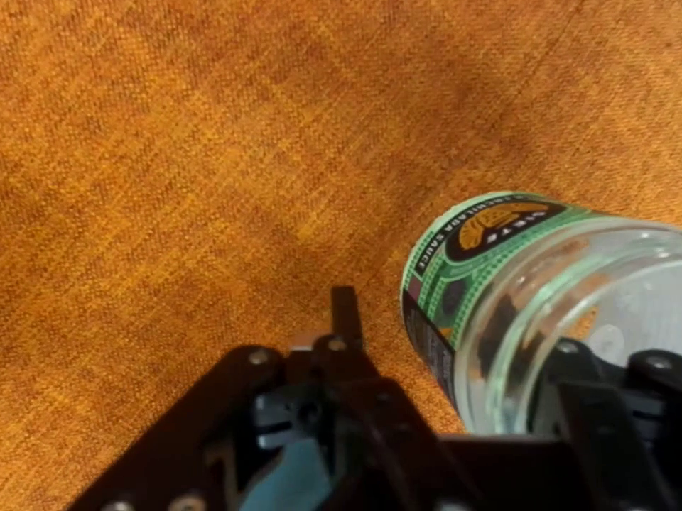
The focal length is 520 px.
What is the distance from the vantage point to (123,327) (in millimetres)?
210

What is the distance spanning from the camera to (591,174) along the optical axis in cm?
23.6

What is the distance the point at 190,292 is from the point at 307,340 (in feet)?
0.174

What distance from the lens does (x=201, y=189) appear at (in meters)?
0.204

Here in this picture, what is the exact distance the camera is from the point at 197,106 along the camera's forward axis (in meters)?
0.197

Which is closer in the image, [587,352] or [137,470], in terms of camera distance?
[137,470]

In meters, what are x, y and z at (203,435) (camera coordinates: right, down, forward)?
(-0.025, 0.032, 0.092)

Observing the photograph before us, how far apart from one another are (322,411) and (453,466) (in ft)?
0.156

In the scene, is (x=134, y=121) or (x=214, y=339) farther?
(x=214, y=339)

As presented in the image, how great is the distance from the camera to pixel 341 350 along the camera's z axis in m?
0.123

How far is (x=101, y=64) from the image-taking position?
187 millimetres

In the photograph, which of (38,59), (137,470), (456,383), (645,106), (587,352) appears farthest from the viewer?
(645,106)

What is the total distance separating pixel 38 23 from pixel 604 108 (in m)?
0.227

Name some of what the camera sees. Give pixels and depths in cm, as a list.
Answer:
- open jar [479, 284]: 16.3 cm

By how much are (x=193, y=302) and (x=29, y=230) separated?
67 millimetres

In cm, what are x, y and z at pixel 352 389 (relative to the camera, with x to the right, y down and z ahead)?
(0.2, 2.6, 10.0)

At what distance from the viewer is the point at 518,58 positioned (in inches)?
8.62

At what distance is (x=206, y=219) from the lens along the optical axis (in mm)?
207
